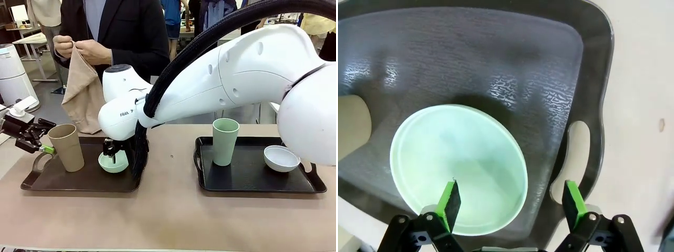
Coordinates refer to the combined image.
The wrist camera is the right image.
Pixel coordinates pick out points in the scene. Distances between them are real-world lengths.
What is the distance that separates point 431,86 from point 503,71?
7.2 cm

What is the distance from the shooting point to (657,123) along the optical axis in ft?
0.547

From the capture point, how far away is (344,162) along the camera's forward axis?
216mm

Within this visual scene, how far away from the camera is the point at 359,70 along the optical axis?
17.4 cm

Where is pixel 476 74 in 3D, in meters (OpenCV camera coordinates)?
(-0.029, -0.051, 0.168)

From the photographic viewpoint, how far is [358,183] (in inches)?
8.80

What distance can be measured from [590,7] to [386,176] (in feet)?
0.956

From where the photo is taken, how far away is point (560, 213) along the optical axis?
0.575 feet

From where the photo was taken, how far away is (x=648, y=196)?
0.628ft

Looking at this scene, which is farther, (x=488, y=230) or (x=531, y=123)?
(x=531, y=123)

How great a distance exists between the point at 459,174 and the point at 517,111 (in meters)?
0.077

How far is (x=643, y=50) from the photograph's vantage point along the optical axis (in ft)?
0.487

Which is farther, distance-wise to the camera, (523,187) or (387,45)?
(387,45)

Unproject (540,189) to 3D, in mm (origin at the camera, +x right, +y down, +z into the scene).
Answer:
(34, 63, 195)

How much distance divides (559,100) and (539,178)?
81 millimetres

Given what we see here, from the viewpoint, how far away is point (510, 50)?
0.525ft

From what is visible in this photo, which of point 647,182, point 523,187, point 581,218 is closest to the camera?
point 581,218
